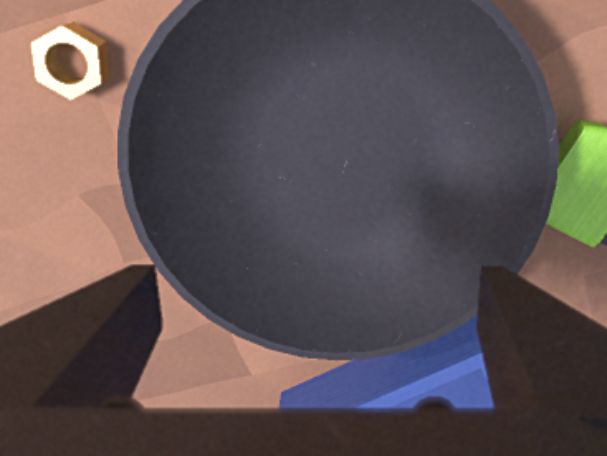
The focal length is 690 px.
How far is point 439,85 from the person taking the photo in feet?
0.721

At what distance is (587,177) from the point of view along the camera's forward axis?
0.223 meters

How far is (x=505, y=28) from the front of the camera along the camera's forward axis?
0.611 ft

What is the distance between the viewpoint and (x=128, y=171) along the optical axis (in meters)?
0.210

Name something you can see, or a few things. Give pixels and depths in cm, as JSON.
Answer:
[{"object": "bowl", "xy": [336, 149], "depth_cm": 23.3}, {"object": "nut", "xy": [53, 68], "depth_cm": 22.7}, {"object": "plug", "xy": [604, 185], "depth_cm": 22.4}]

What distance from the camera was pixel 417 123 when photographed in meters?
0.227

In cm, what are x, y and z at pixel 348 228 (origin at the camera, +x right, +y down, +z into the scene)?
(1.6, 0.0, 24.4)

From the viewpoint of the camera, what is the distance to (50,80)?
0.223 m

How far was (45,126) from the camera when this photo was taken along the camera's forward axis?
240mm

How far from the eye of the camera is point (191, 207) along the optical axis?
0.231m

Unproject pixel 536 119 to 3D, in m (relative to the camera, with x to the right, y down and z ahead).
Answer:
(0.069, -0.032, 0.199)
